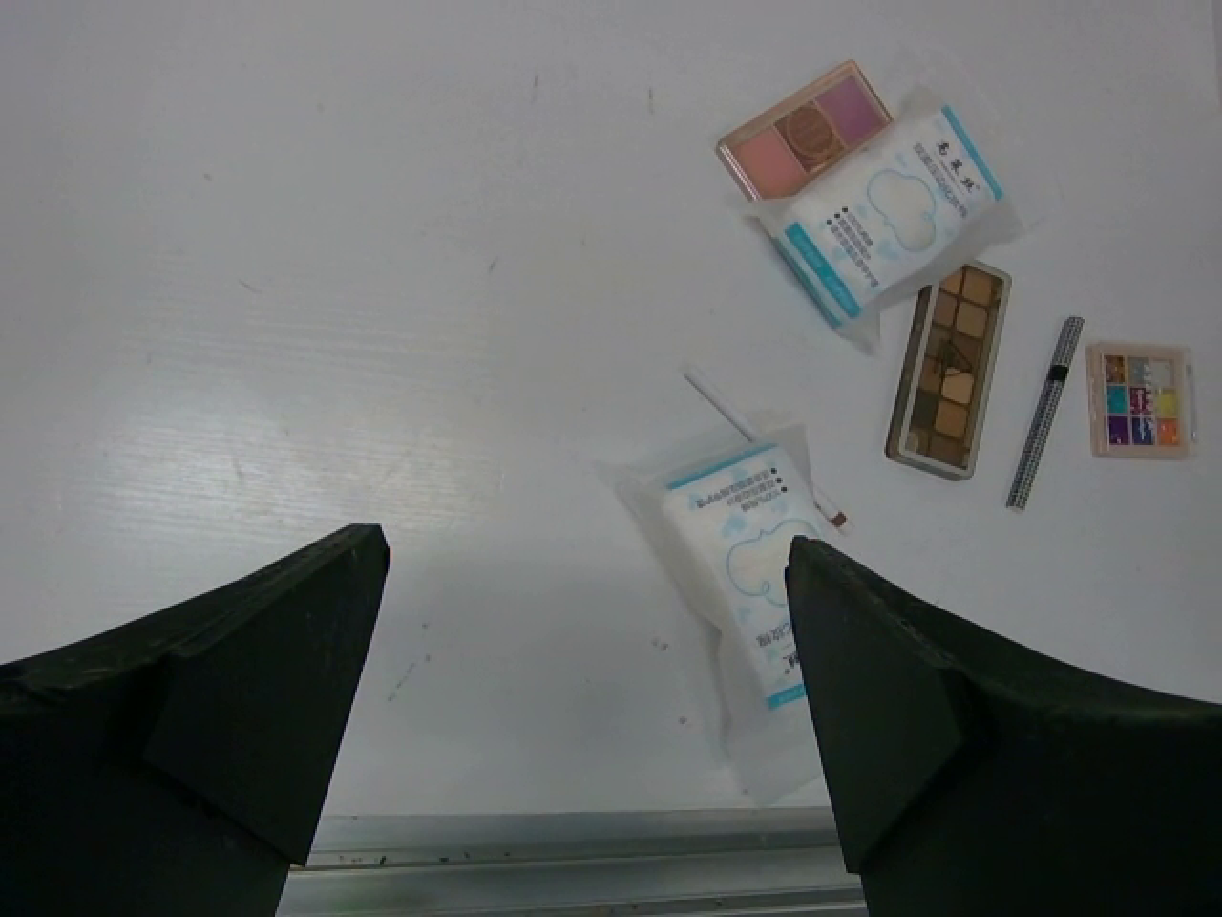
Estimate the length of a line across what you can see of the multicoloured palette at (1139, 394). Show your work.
Actual size: about 7.0 cm
Endpoints: (1139, 348), (1139, 457)
Size in the image = 457 - 348 = 109 px
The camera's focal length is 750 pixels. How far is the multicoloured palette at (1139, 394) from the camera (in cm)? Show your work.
Distance from the camera = focal length * actual size / size in the image = 750 * 7.0 / 109 = 48.2 cm
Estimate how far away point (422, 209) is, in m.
0.378
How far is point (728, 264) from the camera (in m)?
0.413
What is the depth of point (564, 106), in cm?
40.1
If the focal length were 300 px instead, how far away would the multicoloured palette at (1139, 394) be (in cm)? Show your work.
Distance from the camera = focal length * actual size / size in the image = 300 * 7.0 / 109 = 19.3 cm
